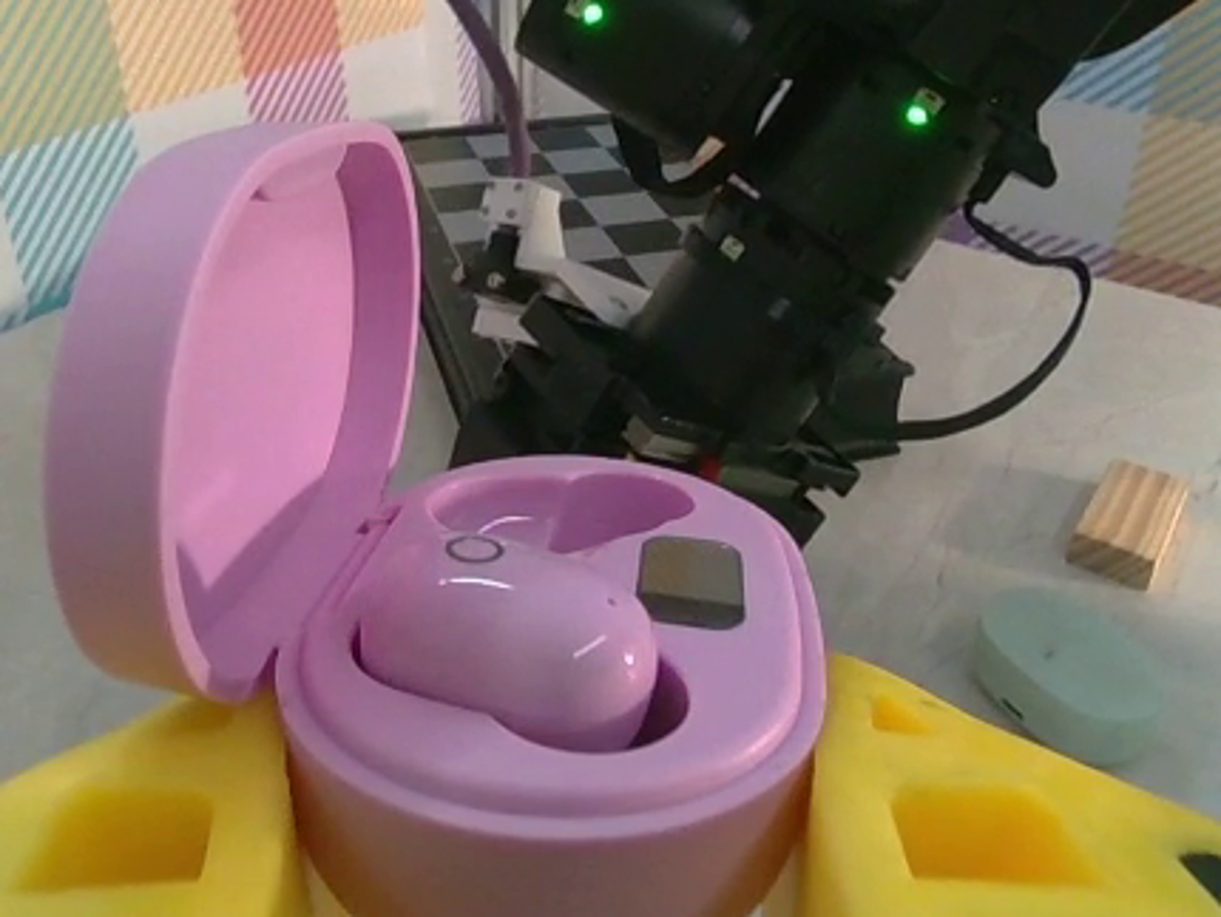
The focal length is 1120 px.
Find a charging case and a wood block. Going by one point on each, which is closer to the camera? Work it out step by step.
Charging case: at (231, 393), depth ≈ 9.1 cm
Wood block: at (1120, 543), depth ≈ 40.5 cm
Depths: 9.1 < 40.5
Answer: charging case
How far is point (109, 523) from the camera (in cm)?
6.2
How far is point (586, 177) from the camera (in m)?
0.662
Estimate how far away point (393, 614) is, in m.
0.074
